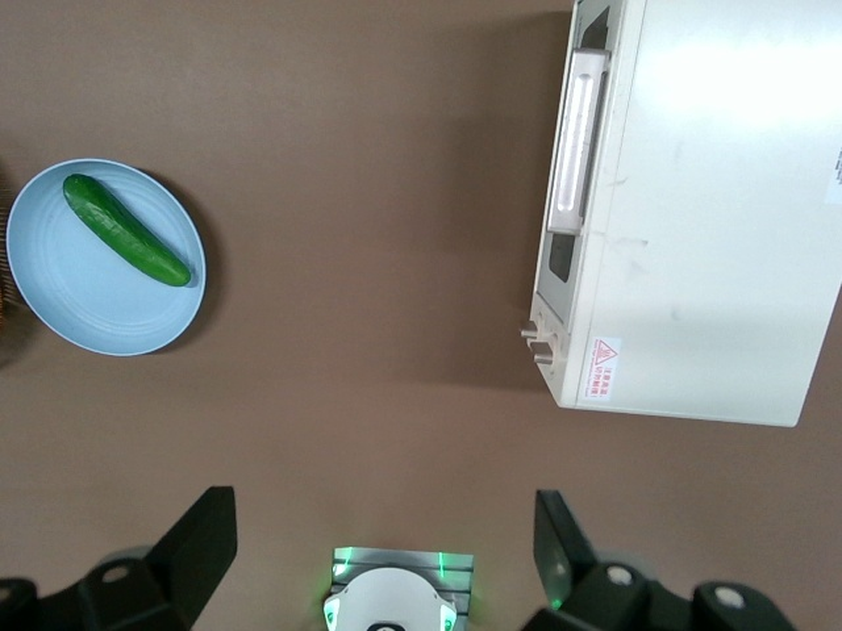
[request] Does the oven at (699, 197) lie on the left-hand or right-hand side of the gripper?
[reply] Right.
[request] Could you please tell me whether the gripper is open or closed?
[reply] The gripper is open.
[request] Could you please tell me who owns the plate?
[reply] I'm sorry, but I can't tell who owns the plate from the photo.
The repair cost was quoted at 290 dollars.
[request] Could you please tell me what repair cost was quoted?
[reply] 290 dollars.
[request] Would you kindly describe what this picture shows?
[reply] A cucumber lies on a light blue plate on a brown surface, with a white and silver oven-like appliance to the right and black gripper fingers at the bottom edge.
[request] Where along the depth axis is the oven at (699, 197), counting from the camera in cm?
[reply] 37.1 cm.
